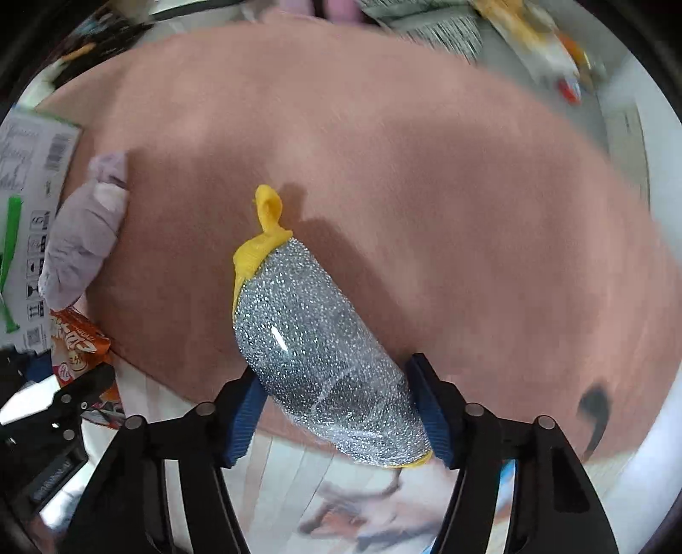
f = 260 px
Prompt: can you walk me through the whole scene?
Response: a black gripper with blue pads has its jaws around a sparkly silver item with a yellow loop, over a pinkish-brown surface. on the left there's a bunched greyish-purple cloth-like thing, an orange wrapper and a white printed box. more packets and clutter sit blurry along the top.

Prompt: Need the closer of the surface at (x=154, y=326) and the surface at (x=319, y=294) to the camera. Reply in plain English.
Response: The surface at (x=319, y=294) is closest.

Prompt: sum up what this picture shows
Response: a gripper's view of a glittery silver item with a yellow loop between its jaws, with a pinkish-brown surface behind it and packaging around the edges.

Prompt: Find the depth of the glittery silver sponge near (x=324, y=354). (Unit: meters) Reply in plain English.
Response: Approximately 0.090 meters.

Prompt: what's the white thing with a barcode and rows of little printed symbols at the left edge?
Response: it looks like a cardboard box with a printed label side.

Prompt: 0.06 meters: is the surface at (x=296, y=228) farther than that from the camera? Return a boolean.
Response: True

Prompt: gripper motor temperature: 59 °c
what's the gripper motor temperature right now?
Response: 59 °c

